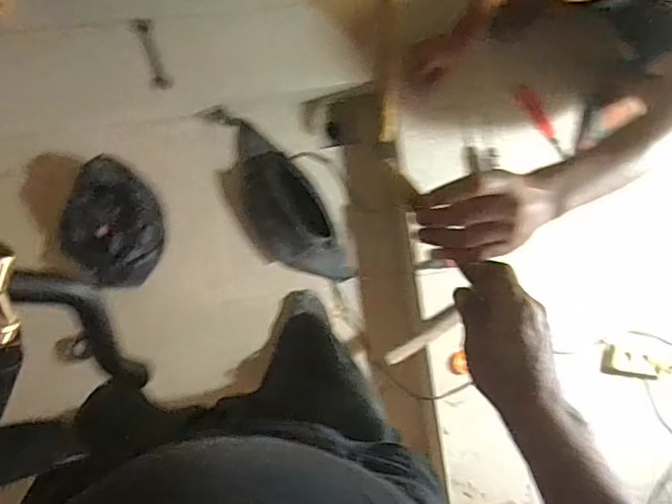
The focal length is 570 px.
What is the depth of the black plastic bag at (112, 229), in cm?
123.6
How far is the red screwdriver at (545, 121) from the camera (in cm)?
126.9
